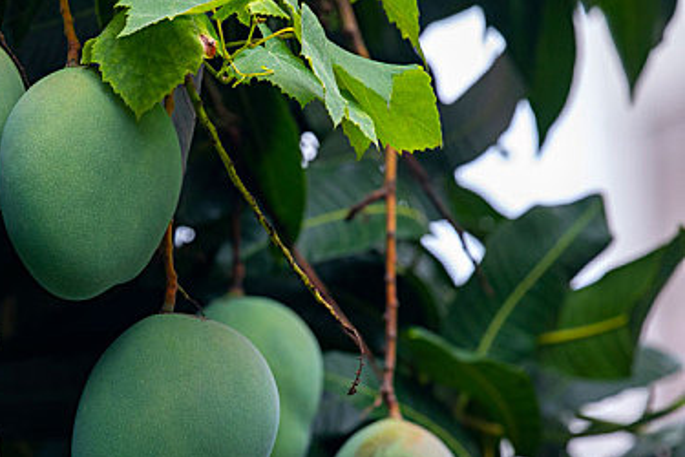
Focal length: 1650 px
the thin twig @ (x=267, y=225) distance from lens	688mm
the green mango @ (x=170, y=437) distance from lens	691mm
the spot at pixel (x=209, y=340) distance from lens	714mm
